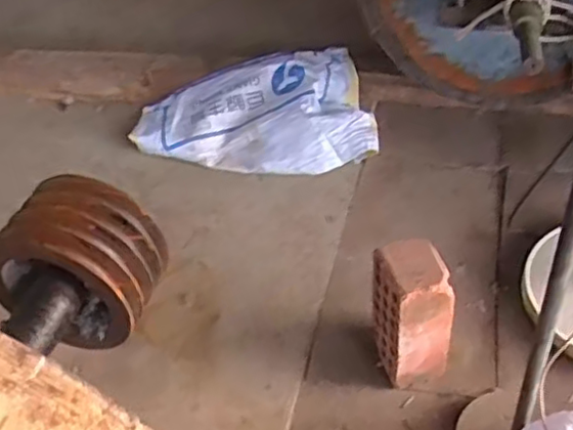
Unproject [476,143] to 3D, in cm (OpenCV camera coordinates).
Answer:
(41.1, -15.4, 148.7)

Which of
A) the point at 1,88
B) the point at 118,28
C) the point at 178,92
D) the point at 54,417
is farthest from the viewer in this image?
the point at 118,28

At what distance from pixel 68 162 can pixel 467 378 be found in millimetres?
934

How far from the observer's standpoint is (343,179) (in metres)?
1.414

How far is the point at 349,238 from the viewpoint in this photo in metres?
1.264

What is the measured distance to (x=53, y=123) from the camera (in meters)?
1.588

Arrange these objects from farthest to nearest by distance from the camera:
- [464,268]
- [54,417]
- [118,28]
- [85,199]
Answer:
[118,28], [464,268], [85,199], [54,417]

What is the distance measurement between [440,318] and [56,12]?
1448 millimetres

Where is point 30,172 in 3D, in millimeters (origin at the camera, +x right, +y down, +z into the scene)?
(-550, -91, 1499)

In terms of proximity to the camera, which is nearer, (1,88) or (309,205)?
(309,205)

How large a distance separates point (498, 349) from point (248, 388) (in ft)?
1.344

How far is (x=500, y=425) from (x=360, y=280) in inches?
12.74

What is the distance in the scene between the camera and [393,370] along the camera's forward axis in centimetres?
106.0

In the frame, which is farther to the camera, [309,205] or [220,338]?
[309,205]

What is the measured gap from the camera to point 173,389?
108.1 cm

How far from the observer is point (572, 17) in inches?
43.79

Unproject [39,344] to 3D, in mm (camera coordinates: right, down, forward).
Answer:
(-249, 131, 705)

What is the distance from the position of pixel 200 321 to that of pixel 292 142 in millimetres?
423

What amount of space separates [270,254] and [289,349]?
8.84 inches

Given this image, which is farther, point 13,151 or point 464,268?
point 13,151

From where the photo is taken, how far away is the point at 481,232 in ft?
4.354

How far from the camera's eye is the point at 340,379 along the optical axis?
1.085 meters

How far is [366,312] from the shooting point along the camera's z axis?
1133 millimetres
